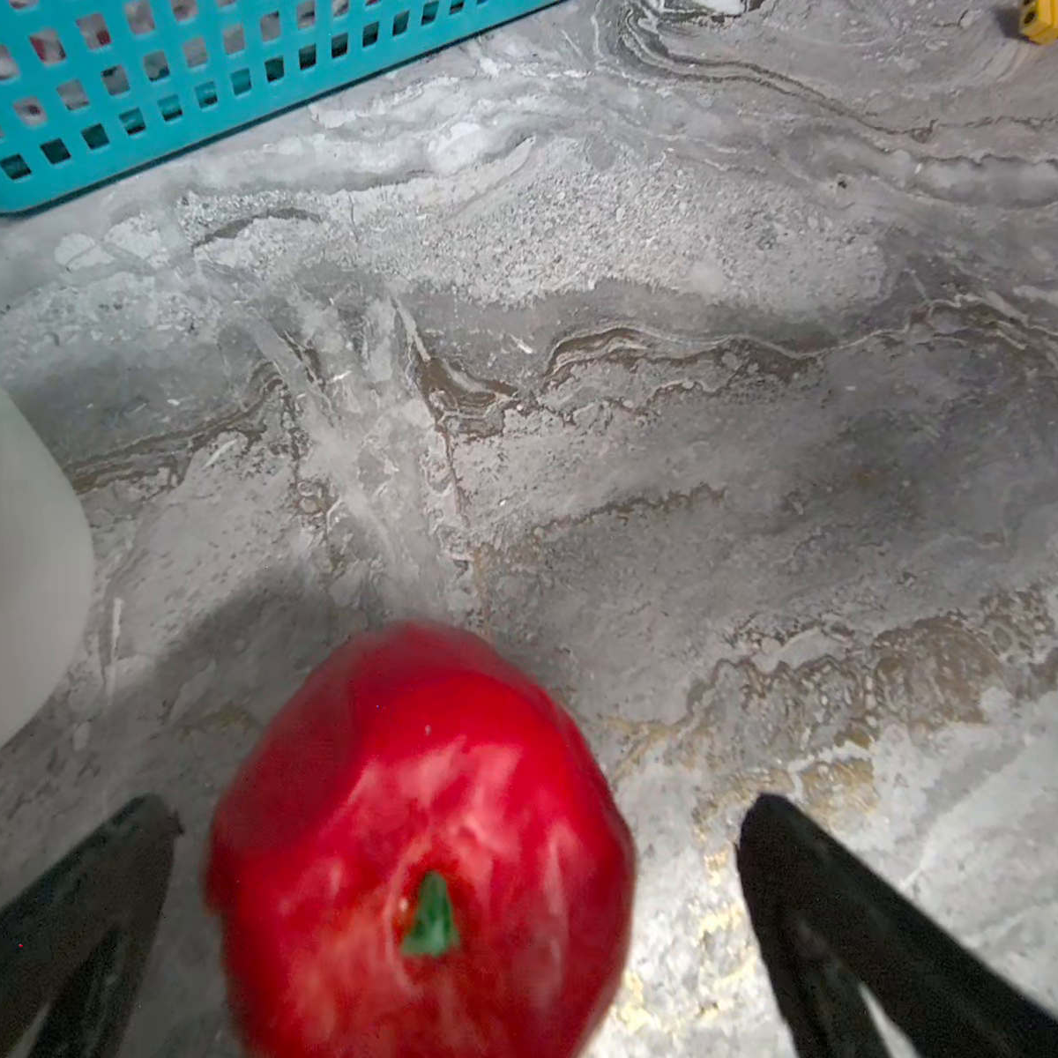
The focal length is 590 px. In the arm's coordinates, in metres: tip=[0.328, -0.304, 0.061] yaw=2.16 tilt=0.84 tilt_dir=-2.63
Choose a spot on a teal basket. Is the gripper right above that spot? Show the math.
Teal basket: pixel (18, 97)
Where the gripper would land: (463, 834)
Offset right in the image ~ -0.104 m
Offset up in the image ~ 0.148 m
Image right, in the arm's axes = (cos(yaw), sin(yaw)) = (cos(2.16), sin(2.16)) = (-0.556, 0.831)
Image up, in the arm's axes = (-sin(yaw), cos(yaw)) = (-0.831, -0.556)
Move = offset right * image right + offset up * image up = -0.104 * (-0.556, 0.831) + 0.148 * (-0.831, -0.556) = (-0.065, -0.169) m
Goal = tip + move = (0.328, -0.304) + (-0.065, -0.169) = (0.263, -0.473) m
Length of the move = sqrt((-0.065)**2 + (-0.169)**2) = 0.181 m
Lined up (within 0.02 m)? 0.181 >= 0.02, so no
